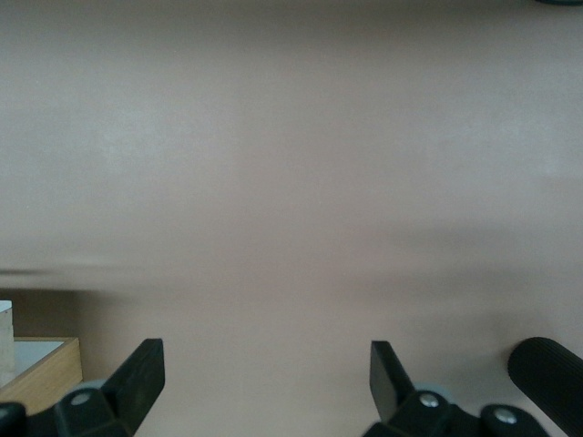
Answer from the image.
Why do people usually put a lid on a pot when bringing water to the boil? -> The lid traps heat, so the water boils sooner.
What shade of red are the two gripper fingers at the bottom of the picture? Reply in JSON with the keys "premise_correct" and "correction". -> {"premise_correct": false, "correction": "The gripper fingers are black, not red."}
What's the camera's distance to the point at <547, 374>? No need to be exact. Reply in plain English. -> 501 mm, roughly.
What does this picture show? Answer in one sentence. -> A mostly bare, pale surface is seen past two dark gripper fingers, with part of a wooden-edged object at the lower left and a black rounded object at the lower right.
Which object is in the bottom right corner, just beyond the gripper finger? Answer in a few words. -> A black, round-ended rod-like object
